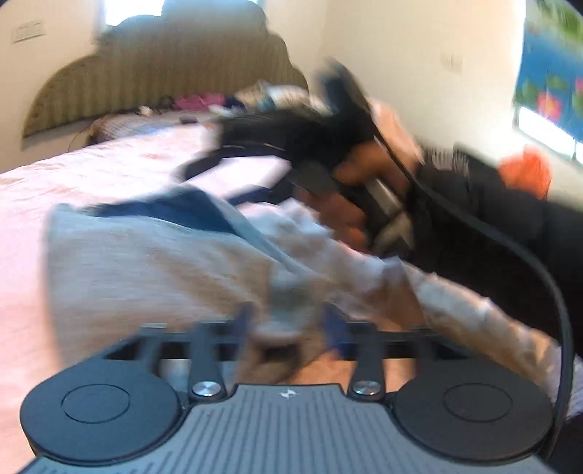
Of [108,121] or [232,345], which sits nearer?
[232,345]

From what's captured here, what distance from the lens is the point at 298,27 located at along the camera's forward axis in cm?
168.4

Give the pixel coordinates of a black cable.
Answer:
(528, 263)

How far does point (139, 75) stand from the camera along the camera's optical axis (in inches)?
41.35

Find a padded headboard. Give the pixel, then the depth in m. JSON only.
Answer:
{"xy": [153, 77], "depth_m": 1.117}

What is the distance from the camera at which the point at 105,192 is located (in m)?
0.34

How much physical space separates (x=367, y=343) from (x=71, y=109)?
1.45m

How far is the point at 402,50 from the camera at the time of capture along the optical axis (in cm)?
156.7

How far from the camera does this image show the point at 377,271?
0.897 feet

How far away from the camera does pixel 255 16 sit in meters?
1.33

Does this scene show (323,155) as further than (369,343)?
Yes

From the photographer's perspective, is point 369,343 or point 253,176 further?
point 253,176

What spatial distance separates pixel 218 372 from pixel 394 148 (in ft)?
0.68

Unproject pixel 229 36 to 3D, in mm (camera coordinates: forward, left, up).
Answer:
(1306, 354, 1269)

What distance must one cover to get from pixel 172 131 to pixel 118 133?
14.33 inches

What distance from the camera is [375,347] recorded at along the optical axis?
0.08m

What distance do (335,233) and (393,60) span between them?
214.2 cm

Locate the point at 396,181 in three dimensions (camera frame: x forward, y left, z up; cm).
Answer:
(20.0, -8.6, 4.9)

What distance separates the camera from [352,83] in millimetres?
188
